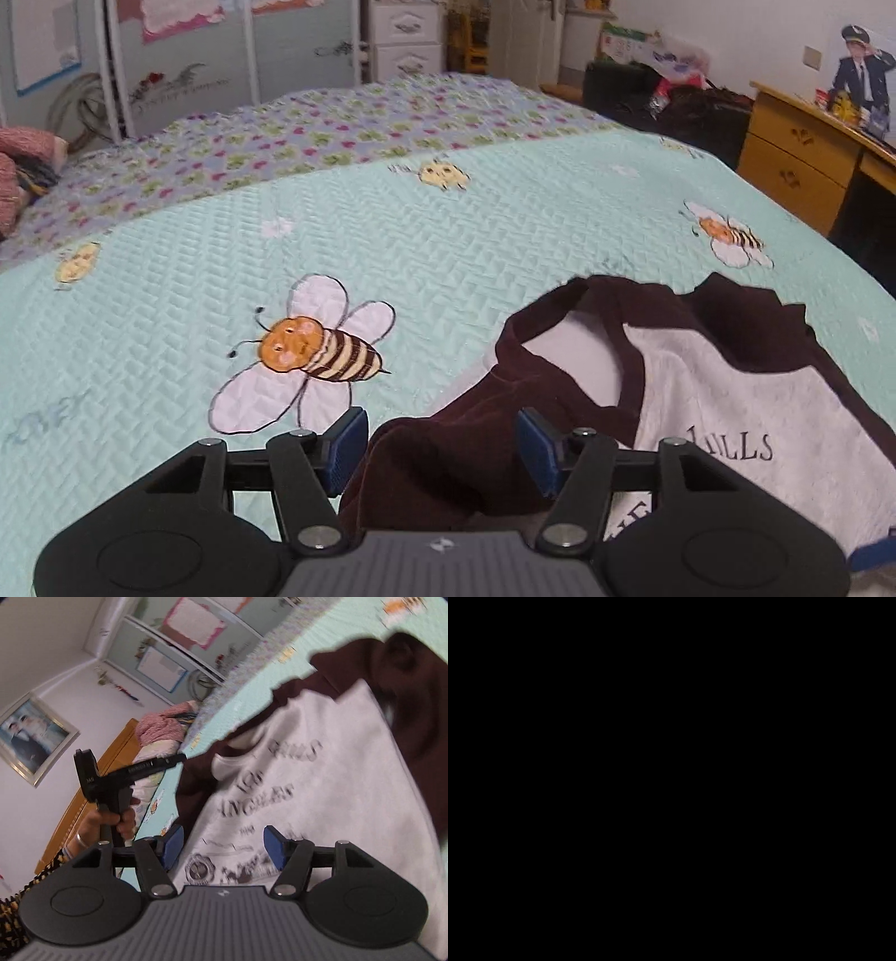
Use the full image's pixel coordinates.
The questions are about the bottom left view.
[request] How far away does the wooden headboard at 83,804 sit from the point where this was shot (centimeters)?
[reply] 136.2 cm
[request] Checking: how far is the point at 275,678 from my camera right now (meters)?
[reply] 0.538 m
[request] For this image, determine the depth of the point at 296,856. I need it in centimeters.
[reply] 7.8 cm
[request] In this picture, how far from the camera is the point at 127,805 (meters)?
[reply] 0.319 m
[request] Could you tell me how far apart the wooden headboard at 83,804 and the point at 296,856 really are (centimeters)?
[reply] 172.2 cm
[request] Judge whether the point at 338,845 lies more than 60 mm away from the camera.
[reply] Yes
